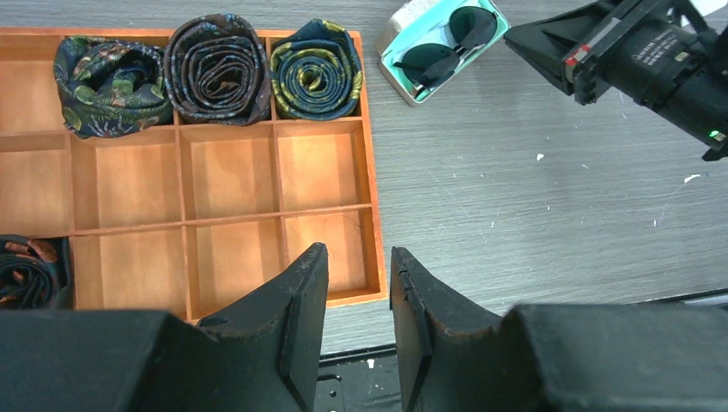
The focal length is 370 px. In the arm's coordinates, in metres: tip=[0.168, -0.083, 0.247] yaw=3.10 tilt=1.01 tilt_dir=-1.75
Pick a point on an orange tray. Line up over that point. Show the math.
Orange tray: pixel (191, 205)
Where the gripper would land: (310, 252)
Gap right in the image: about -0.112 m
Gap up in the image: about 0.042 m
Image right, in the arm's axes = (cos(yaw), sin(yaw)) = (cos(3.10), sin(3.10)) = (-0.999, 0.042)
Image up, in the arm's axes = (-sin(yaw), cos(yaw)) = (-0.042, -0.999)
Move = gap right * image right + gap up * image up = -0.112 * (-0.999, 0.042) + 0.042 * (-0.042, -0.999) = (0.110, -0.047) m
Goal = tip + move = (0.168, -0.083) + (0.110, -0.047) = (0.278, -0.130) m
Distance to move = sqrt(0.110^2 + (-0.047)^2) = 0.120 m
Lined up to begin with (within 0.02 m)? 0.120 >= 0.02, so no
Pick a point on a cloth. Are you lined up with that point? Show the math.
Cloth: pixel (314, 57)
Where the gripper would land: (310, 252)
Gap right in the image: about -0.004 m
Gap up in the image: about 0.186 m
Image right, in the arm's axes = (cos(yaw), sin(yaw)) = (cos(3.10), sin(3.10)) = (-0.999, 0.042)
Image up, in the arm's axes = (-sin(yaw), cos(yaw)) = (-0.042, -0.999)
Move = gap right * image right + gap up * image up = -0.004 * (-0.999, 0.042) + 0.186 * (-0.042, -0.999) = (-0.004, -0.186) m
Goal = tip + move = (0.168, -0.083) + (-0.004, -0.186) = (0.164, -0.269) m
Distance to move = sqrt((-0.004)^2 + (-0.186)^2) = 0.186 m
Lined up (within 0.02 m)? 0.186 >= 0.02, so no
